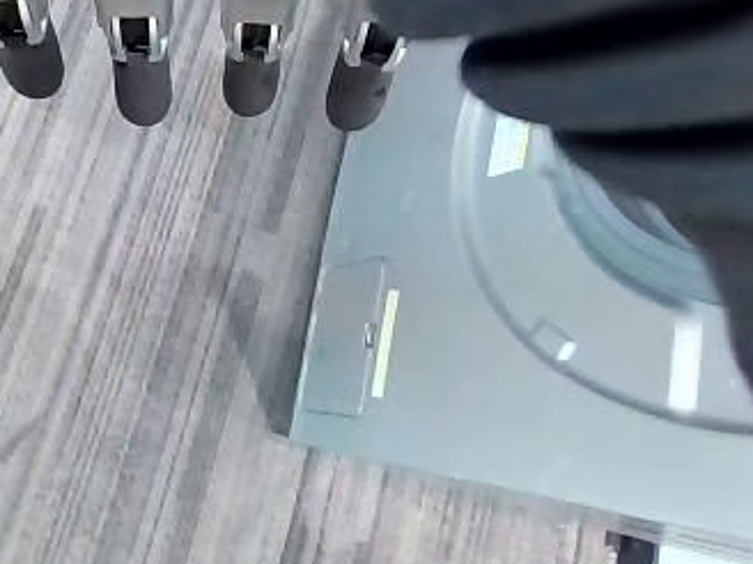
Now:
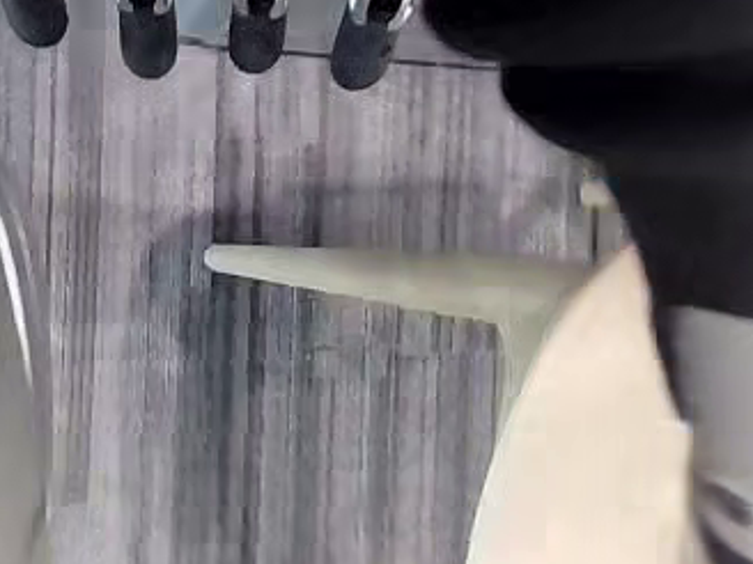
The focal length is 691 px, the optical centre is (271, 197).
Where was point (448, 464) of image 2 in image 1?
out of view
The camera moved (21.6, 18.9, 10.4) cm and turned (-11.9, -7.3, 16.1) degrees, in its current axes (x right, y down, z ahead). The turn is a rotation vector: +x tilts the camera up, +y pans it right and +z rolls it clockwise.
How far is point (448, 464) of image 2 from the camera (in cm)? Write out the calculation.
In image 1: out of view, so can't triangulate
Depth by eye ≈ 63.7 cm
